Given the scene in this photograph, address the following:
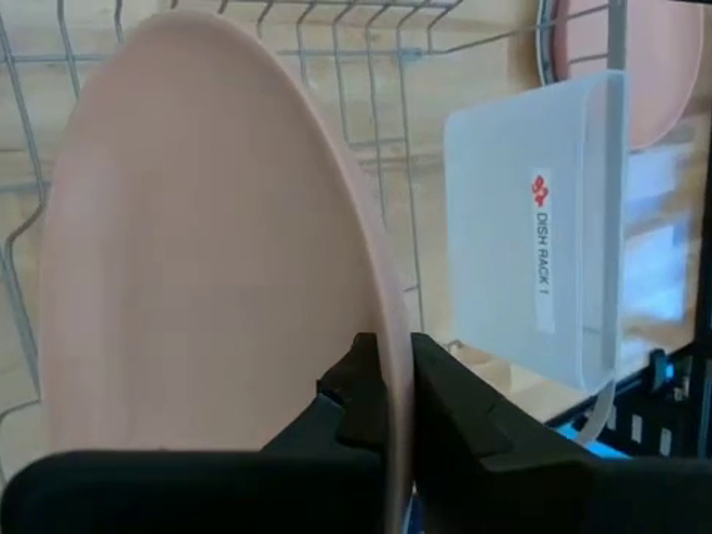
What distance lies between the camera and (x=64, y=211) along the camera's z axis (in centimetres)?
18.4

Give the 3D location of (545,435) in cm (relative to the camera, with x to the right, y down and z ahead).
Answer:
(2.4, 2.2, 6.3)

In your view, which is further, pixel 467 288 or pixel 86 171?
pixel 467 288

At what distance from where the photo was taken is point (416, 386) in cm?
8.3

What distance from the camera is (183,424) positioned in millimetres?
169

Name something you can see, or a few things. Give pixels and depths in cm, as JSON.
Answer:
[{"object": "white plastic caddy", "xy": [545, 252], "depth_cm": 34.3}, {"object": "salmon-pink plate", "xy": [212, 252], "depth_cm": 15.2}]

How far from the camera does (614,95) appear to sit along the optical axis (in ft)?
0.945

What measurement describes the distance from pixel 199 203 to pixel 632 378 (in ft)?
2.183

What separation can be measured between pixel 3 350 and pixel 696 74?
2.362ft

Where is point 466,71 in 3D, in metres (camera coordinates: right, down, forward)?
(0.093, -0.165, 0.411)

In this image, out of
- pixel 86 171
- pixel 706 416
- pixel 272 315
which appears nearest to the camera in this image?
pixel 272 315

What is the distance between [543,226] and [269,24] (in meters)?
0.231

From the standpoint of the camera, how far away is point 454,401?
7.2 cm

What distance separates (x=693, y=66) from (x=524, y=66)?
278 mm

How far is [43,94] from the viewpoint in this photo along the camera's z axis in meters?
0.255

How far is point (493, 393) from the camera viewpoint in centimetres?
7.5

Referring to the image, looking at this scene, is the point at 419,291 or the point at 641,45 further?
the point at 641,45

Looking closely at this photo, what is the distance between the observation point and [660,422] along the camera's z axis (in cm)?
76.7
